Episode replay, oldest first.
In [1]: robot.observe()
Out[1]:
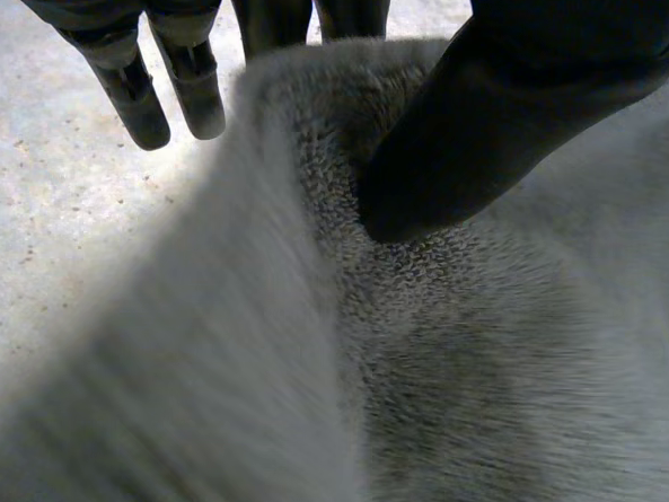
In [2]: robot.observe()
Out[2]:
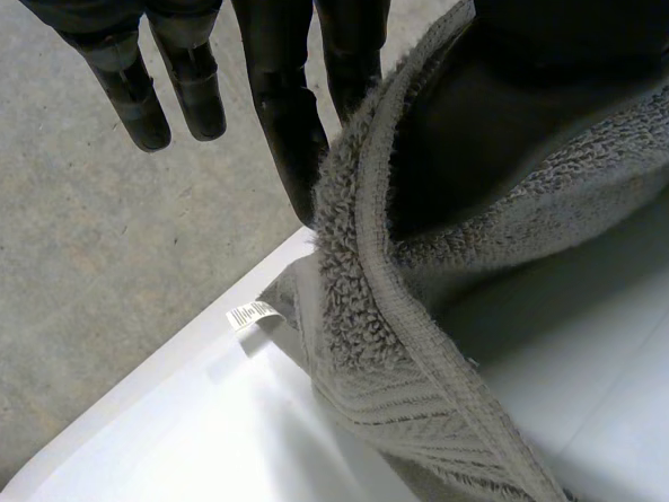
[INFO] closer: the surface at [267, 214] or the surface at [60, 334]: surface at [60, 334]
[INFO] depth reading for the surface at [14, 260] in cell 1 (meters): 0.560
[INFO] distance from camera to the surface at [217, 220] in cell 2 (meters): 0.632
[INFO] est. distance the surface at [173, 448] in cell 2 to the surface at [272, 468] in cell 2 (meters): 0.132
